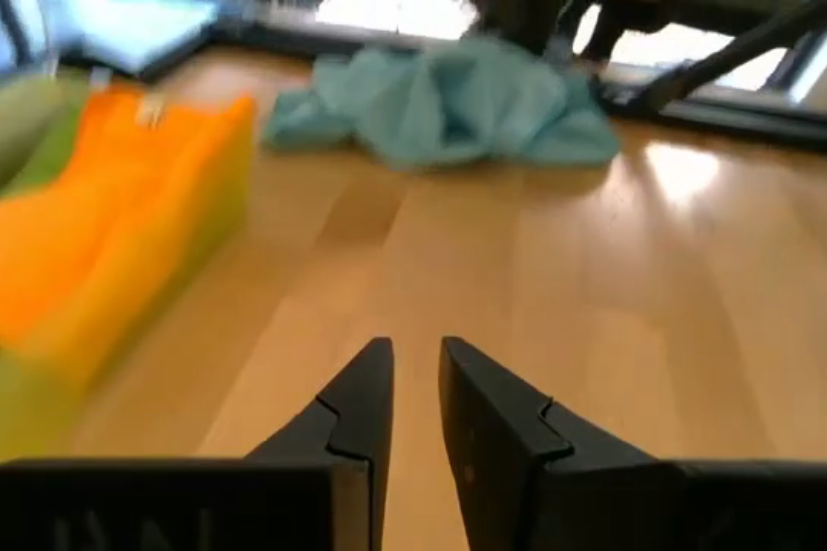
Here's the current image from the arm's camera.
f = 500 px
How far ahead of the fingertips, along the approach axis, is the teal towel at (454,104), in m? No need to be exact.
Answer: 0.36
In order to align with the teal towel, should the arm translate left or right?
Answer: right
